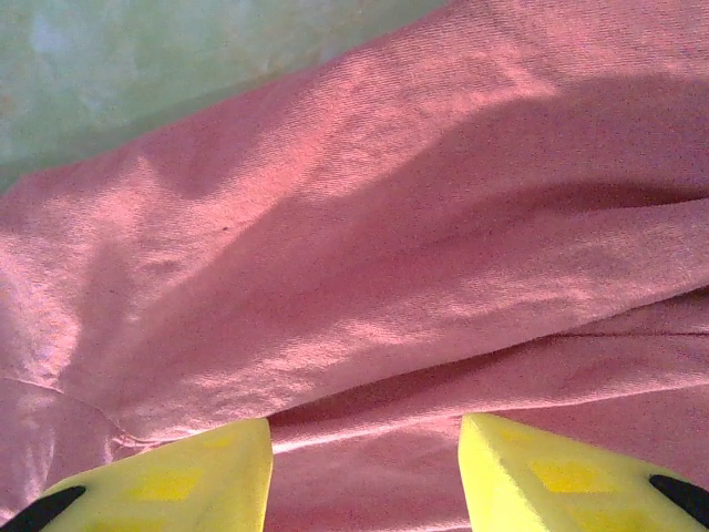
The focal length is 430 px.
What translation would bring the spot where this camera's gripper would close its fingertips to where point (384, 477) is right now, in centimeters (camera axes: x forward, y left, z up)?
(9.9, -1.0, -5.8)

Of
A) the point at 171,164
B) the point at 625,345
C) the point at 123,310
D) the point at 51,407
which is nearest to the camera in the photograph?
the point at 625,345

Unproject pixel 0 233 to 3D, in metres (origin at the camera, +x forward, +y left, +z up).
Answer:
(0.195, 0.164, 0.015)

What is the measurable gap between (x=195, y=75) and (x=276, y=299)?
0.324 ft

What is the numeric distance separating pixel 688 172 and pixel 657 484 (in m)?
0.117

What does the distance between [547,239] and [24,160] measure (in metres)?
0.242

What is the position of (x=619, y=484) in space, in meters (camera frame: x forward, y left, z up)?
(0.062, -0.038, -0.032)

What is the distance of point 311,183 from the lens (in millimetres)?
170

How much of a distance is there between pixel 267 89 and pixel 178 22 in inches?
1.87

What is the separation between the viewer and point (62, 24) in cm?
18.8

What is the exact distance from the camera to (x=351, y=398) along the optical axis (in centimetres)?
18.4

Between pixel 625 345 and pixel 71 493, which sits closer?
pixel 71 493

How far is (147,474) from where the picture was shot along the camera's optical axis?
7.0 centimetres

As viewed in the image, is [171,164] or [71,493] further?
[171,164]

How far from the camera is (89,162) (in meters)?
0.192

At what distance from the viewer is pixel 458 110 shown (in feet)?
0.499

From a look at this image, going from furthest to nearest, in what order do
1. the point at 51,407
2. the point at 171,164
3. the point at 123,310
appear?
1. the point at 51,407
2. the point at 123,310
3. the point at 171,164

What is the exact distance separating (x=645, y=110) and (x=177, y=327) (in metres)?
0.204

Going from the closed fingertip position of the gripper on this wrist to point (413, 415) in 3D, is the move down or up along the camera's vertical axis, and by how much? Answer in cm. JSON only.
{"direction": "down", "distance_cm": 2.4}

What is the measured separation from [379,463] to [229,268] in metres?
0.109

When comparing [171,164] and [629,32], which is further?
[171,164]

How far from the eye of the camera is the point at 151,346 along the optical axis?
0.677 ft

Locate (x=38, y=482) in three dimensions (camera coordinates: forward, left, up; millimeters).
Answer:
(248, 185, -125)

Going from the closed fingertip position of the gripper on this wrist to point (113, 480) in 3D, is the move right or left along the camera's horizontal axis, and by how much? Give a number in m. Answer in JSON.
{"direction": "left", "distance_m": 0.039}

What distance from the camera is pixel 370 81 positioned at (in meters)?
0.157

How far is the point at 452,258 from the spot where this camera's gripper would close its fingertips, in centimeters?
8.8

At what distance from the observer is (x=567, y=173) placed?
0.482 feet
